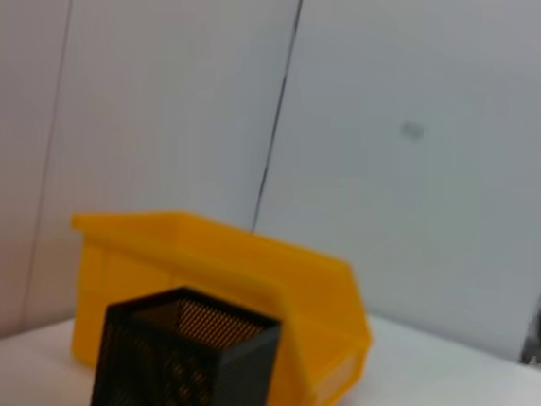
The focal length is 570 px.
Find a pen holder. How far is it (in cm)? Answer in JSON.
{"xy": [177, 379], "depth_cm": 27.4}
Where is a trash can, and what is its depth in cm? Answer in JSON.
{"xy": [277, 285], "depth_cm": 36.5}
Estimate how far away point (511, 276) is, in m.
0.729
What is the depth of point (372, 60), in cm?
76.8
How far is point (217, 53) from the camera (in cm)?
65.3
